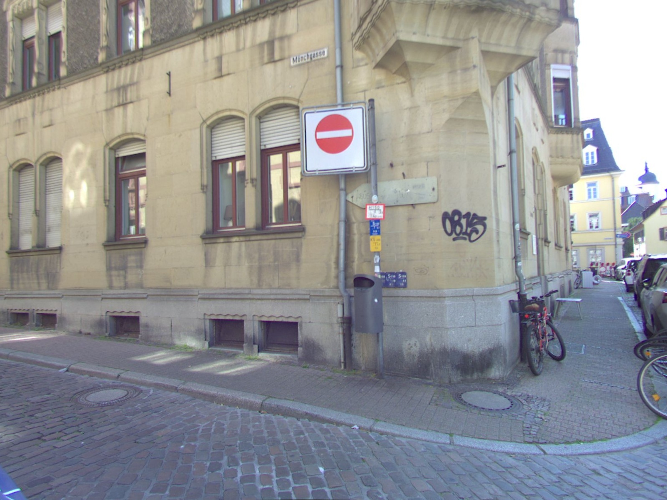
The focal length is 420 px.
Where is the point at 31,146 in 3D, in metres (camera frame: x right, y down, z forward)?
(-6.61, -2.21, 8.72)

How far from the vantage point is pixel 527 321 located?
21.8ft

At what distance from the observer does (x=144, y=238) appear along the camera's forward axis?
301 inches

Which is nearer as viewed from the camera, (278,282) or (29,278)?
(278,282)

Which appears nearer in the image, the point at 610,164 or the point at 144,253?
the point at 144,253

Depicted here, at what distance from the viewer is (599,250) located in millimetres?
40444

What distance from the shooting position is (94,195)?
785cm

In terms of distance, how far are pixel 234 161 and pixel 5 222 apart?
20.7 ft

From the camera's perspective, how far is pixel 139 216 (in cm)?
775

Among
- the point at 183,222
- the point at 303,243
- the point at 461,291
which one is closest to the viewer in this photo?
the point at 461,291

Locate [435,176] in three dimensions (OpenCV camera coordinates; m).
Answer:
(1.28, -0.91, 5.33)

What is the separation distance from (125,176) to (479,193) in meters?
6.41

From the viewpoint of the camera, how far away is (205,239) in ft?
22.1

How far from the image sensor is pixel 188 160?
6931 mm

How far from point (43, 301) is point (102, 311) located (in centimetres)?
187

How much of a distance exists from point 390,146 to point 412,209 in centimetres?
87

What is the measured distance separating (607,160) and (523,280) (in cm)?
4098

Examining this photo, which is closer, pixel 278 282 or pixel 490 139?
pixel 490 139

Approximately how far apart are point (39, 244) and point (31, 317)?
59.7 inches

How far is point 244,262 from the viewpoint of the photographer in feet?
21.1

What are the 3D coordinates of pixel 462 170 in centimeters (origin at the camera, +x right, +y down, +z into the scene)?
(164, -98, 542)

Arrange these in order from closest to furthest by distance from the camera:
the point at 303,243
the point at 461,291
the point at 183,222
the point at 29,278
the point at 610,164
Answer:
the point at 461,291 → the point at 303,243 → the point at 183,222 → the point at 29,278 → the point at 610,164

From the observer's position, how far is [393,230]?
18.1 ft
